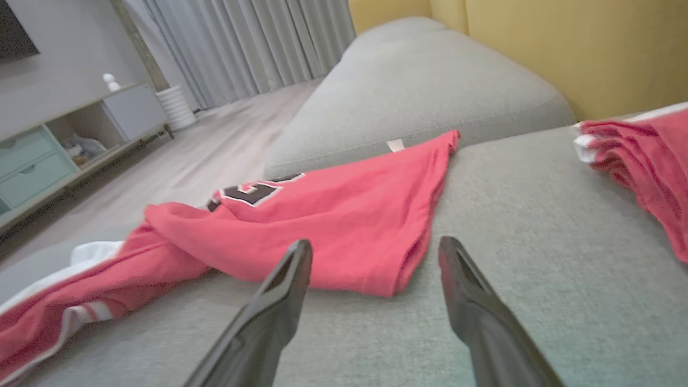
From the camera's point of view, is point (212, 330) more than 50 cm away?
no
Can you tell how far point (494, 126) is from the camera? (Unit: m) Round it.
around 0.49 m
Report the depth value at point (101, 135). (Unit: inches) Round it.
around 96 in
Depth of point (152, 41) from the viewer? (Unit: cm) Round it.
around 332 cm
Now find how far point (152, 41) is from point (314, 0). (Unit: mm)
around 1613 mm
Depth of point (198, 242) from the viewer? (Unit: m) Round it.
around 0.21 m
